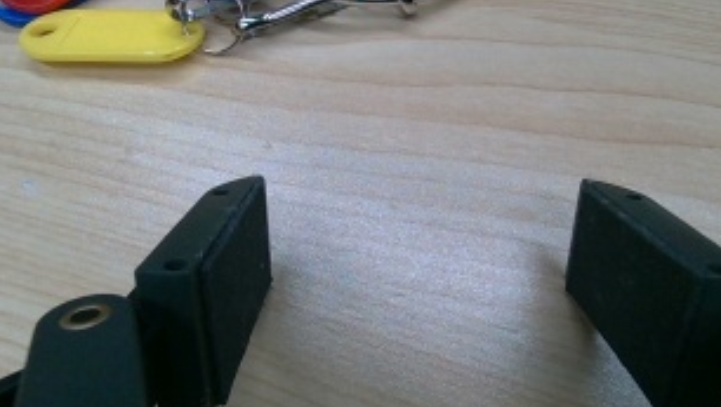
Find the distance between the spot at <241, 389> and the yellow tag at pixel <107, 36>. 9.8 centimetres
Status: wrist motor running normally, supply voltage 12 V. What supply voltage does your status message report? The status message reports a supply voltage of 12 V.
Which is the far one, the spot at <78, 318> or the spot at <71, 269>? the spot at <71, 269>
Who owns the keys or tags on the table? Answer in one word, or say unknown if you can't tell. Unknown
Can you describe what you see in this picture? Two black gripper fingers are open above a light wood-grain surface, with a yellow plastic tag, some shiny metal pieces and red and blue items near the top edge.
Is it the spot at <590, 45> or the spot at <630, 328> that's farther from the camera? the spot at <590, 45>
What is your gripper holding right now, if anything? Nothing, it's empty
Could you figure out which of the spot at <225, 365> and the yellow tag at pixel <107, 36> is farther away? the yellow tag at pixel <107, 36>
